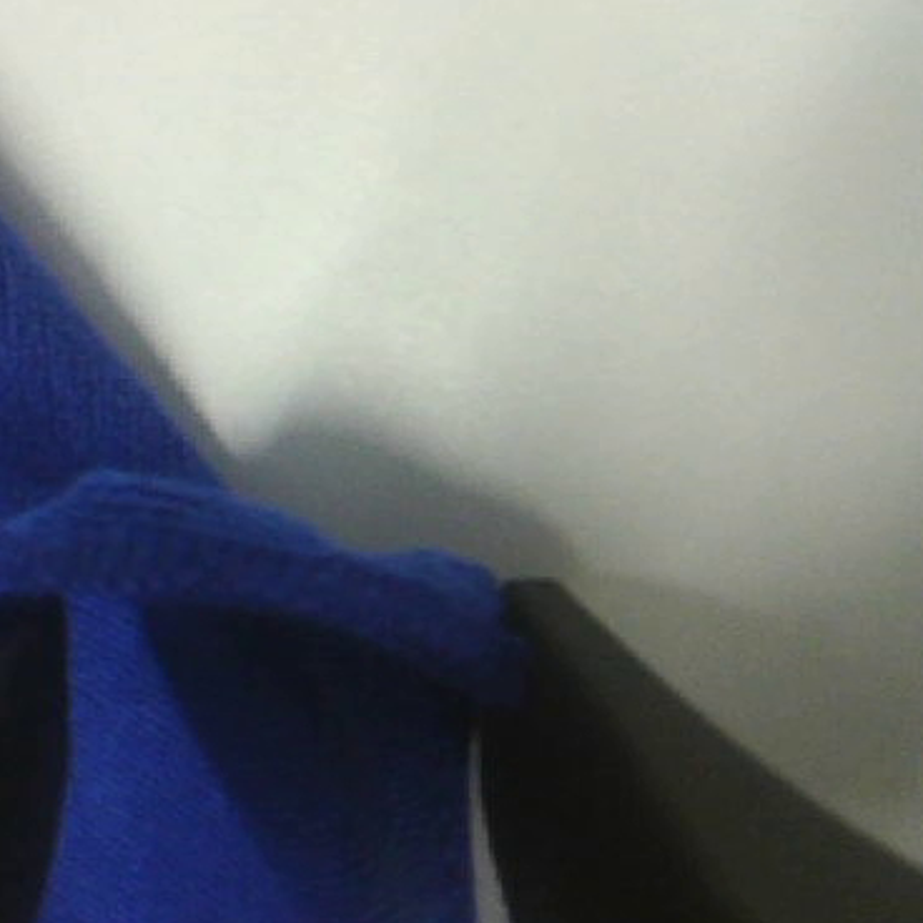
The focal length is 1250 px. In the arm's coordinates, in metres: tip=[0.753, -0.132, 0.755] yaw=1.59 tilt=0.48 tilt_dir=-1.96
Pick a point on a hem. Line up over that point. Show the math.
Hem: at (257, 575)
Where the gripper would land: (302, 658)
Gap right in the image ≈ 0.000 m
Gap up in the image ≈ 0.013 m
Image right, in the arm's axes = (cos(yaw), sin(yaw)) = (cos(1.59), sin(1.59)) = (-0.019, 1.000)
Image up, in the arm's axes = (-sin(yaw), cos(yaw)) = (-1.000, -0.019)
Move = gap right × image right + gap up × image up = 0.000 × (-0.019, 1.000) + 0.013 × (-1.000, -0.019) = (-0.013, 0.000) m
Goal = tip + move = (0.753, -0.132) + (-0.013, 0.000) = (0.740, -0.132) m
Distance to move = √((-0.013)² + 0.000²) = 0.013 m
Already lined up (within 0.02 m)? 0.013 < 0.02, so yes
